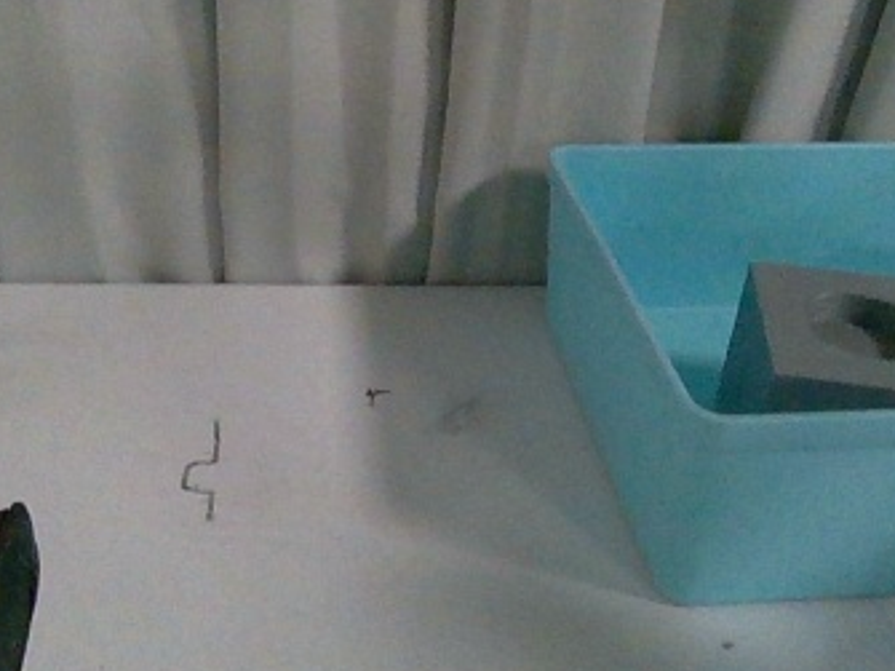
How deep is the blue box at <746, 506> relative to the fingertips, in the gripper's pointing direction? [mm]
About 227 mm.
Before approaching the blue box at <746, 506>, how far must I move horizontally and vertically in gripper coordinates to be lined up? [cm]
The in-plane displacement from the gripper axis to the blue box at <746, 506> amounts to 14 cm right and 20 cm down.
